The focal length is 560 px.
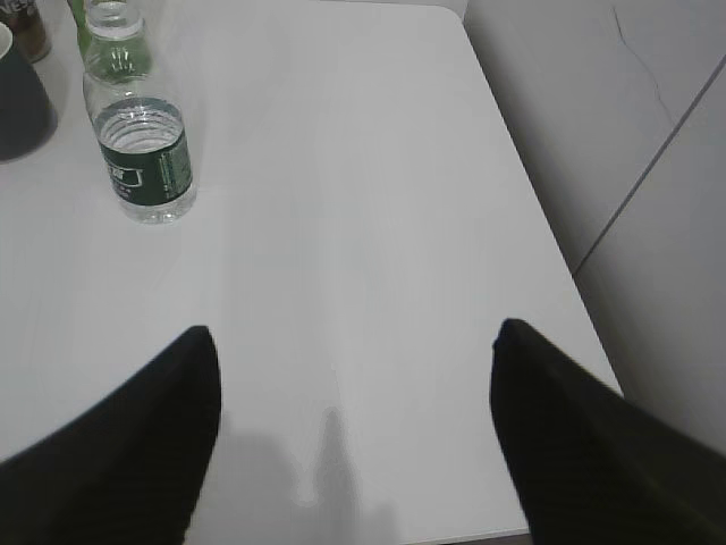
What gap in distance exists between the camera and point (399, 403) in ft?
1.20

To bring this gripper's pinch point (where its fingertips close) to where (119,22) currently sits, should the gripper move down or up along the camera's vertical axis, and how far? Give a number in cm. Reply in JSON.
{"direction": "up", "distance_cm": 16.4}

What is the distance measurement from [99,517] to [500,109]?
2.119 ft

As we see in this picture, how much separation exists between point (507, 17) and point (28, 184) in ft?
1.67

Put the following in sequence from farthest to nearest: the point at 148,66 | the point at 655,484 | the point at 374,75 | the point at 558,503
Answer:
the point at 374,75 → the point at 148,66 → the point at 558,503 → the point at 655,484

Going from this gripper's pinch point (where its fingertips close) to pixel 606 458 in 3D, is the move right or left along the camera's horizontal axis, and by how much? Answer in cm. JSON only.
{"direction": "right", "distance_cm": 3.3}

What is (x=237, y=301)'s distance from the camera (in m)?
0.40

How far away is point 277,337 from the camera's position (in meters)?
0.39

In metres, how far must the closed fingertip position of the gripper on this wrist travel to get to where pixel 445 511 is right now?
0.25

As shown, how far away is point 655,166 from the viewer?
0.41 m

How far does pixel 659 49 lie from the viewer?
0.40m

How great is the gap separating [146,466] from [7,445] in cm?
31.6

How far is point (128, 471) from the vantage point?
0.07 metres

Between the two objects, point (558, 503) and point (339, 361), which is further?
point (339, 361)

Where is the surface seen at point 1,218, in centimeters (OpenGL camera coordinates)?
(-27.8, 2.5, -42.9)

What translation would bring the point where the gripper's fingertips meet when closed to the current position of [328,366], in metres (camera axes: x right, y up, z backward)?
(-0.024, -0.052, -0.257)

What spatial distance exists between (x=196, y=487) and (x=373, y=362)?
0.925 feet

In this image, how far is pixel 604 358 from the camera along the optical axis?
404 millimetres

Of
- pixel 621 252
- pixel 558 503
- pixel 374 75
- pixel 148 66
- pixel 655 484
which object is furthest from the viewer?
pixel 374 75

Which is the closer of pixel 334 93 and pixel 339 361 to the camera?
pixel 339 361

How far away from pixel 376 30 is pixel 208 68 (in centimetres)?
19.5

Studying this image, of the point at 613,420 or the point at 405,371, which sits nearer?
the point at 613,420

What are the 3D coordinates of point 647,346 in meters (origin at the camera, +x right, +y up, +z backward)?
(0.215, -0.072, -0.428)

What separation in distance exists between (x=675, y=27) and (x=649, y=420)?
388mm

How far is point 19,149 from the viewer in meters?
0.46

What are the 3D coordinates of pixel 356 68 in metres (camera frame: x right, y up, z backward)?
(-0.009, 0.192, -0.584)

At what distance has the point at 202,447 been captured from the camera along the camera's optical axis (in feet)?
0.35
